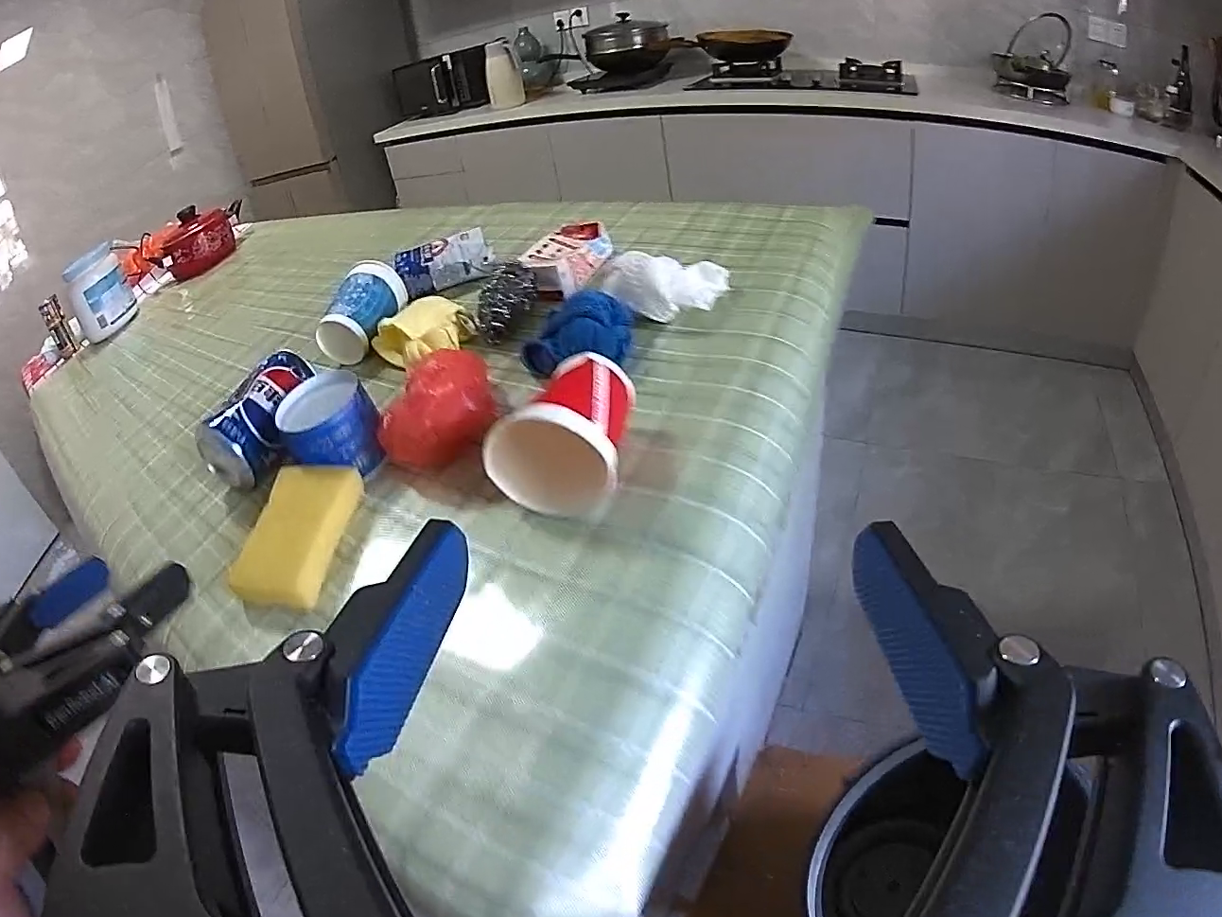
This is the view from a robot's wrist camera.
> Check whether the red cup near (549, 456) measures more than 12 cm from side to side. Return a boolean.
False
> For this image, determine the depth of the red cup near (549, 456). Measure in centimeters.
The red cup near (549, 456) sits about 29.4 cm away.
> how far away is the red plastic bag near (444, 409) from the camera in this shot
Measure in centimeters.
Its depth is about 33.1 cm.
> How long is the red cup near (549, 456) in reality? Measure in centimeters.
Maybe 9.5 cm.
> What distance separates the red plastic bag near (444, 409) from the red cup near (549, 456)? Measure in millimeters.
About 83 mm, straight-line.
